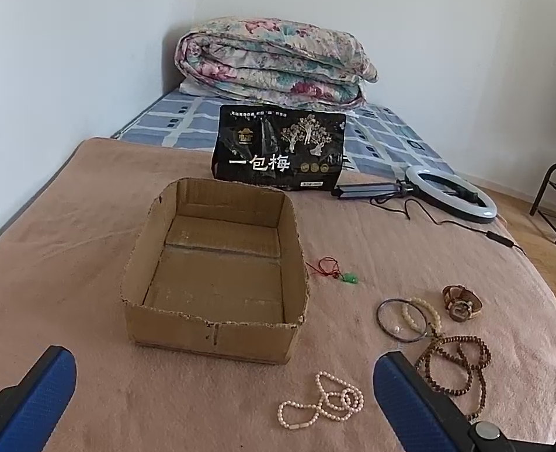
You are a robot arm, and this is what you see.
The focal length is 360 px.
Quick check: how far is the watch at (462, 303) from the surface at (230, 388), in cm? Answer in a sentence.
Going straight from the watch at (462, 303) to the surface at (230, 388) covers 33.0 cm.
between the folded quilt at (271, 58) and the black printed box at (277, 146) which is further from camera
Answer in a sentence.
Between the folded quilt at (271, 58) and the black printed box at (277, 146), the greater distance from the camera belongs to the folded quilt.
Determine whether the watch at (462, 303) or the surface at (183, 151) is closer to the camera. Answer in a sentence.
In the comparison between the watch at (462, 303) and the surface at (183, 151), the closer to the camera is the watch at (462, 303).
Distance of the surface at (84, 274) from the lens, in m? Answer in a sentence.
The surface at (84, 274) lies at roughly 0.385 m from the camera.
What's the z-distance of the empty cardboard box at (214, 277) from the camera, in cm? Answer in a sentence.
Seen from the camera, the empty cardboard box at (214, 277) lies at a depth of 42.5 cm.
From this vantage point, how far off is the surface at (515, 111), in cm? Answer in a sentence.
The surface at (515, 111) is at a depth of 174.0 cm.
